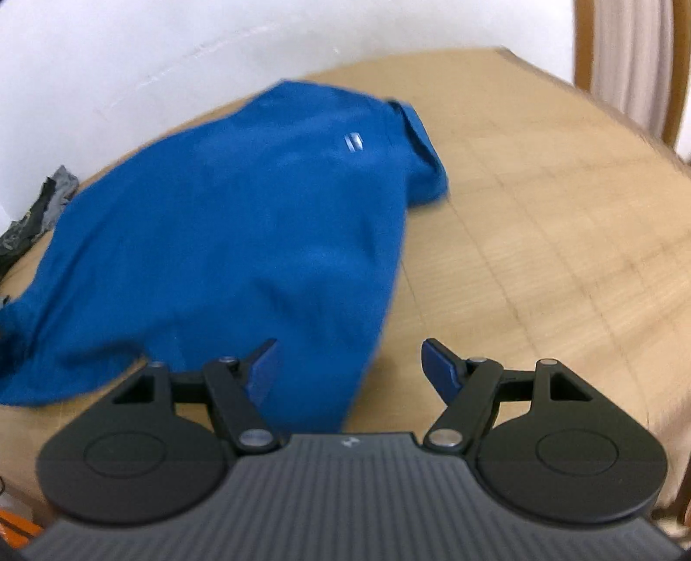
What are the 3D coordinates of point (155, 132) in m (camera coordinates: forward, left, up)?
(0.643, 0.473, 0.376)

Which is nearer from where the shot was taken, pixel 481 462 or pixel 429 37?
pixel 481 462

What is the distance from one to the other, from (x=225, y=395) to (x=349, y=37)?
0.738 m

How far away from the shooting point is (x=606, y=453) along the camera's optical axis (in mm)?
43

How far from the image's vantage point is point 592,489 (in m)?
0.036

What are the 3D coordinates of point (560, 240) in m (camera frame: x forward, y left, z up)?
(0.197, -0.156, 0.032)

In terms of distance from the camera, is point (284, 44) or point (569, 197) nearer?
point (569, 197)

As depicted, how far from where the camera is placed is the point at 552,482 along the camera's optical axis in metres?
0.040

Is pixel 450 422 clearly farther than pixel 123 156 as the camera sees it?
No

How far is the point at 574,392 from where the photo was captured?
7.4 centimetres

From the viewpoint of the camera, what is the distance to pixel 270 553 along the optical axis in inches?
1.25

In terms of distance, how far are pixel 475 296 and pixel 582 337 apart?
76mm

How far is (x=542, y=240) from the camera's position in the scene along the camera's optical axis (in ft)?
0.654

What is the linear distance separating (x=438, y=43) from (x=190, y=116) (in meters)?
0.598

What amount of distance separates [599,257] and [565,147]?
174mm

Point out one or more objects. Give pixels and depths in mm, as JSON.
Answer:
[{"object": "wooden table", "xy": [542, 225], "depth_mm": 208}]

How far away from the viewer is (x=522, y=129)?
315mm

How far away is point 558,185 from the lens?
0.764 feet
